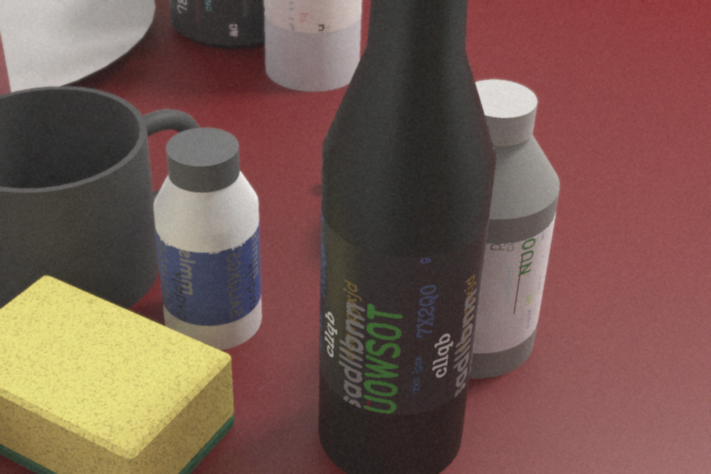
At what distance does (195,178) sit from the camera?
45.4cm

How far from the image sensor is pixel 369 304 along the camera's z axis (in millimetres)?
388

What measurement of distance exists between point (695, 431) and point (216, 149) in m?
0.233

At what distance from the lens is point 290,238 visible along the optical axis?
57.0 centimetres

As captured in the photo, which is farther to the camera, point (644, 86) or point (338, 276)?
point (644, 86)

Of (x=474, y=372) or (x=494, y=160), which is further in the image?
(x=474, y=372)

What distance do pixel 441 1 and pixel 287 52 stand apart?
35.4 centimetres

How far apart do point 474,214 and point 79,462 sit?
17.6 centimetres

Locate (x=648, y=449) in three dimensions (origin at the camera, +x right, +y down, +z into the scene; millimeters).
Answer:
(121, 88, 461)

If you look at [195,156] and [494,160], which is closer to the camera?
[494,160]

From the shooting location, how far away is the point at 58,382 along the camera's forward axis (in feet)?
1.398

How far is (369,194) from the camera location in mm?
362

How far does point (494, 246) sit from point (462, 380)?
0.058m

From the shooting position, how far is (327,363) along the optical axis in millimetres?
424

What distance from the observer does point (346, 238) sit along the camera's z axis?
379mm

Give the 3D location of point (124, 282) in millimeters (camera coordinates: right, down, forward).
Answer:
(-106, 21, 513)

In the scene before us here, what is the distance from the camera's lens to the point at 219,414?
0.449 metres

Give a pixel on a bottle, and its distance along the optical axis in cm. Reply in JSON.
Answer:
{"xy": [208, 241], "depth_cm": 46.4}
